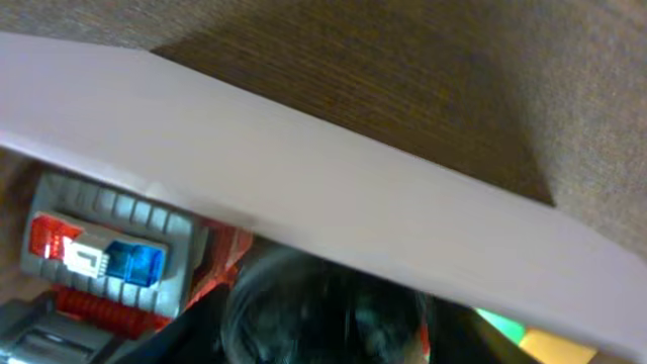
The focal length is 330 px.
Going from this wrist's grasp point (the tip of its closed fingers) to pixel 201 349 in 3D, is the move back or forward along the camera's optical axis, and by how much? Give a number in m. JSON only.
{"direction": "back", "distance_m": 0.025}

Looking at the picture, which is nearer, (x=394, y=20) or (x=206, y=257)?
(x=206, y=257)

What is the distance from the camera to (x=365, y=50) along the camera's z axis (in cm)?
12.7

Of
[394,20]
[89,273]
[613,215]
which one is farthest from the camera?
[613,215]

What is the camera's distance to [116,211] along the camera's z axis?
80 millimetres

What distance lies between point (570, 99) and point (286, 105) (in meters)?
0.114

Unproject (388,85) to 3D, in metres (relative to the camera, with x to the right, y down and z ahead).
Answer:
(0.027, -0.038, 0.131)

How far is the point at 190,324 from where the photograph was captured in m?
0.069

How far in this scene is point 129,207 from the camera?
80 millimetres

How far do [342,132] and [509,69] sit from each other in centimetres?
7.0

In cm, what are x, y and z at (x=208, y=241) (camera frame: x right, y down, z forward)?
(-3.2, 1.7, 9.3)

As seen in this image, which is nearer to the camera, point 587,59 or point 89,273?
point 89,273

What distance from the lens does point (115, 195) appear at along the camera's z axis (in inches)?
3.16

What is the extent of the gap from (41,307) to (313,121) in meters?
0.100

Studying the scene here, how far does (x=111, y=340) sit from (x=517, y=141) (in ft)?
0.511

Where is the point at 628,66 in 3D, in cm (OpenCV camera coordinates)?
(11.9, -4.4, 12.6)

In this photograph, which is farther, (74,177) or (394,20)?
(394,20)

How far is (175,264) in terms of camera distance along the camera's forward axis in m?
0.083

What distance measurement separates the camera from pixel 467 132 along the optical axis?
0.136 metres

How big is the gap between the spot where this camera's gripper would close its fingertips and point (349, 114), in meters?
0.075

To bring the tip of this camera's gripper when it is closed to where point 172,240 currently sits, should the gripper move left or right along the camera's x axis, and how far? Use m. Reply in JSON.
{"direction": "left", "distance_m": 0.037}

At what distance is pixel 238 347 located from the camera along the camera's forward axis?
0.079 m

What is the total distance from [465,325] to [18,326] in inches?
4.08

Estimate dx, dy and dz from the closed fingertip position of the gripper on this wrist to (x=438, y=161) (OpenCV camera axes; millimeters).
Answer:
(51, -43, 46)

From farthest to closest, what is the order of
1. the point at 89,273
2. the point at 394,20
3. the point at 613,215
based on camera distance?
1. the point at 613,215
2. the point at 394,20
3. the point at 89,273

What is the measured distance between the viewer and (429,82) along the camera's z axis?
0.427ft

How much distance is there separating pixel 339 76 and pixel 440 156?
0.054 m
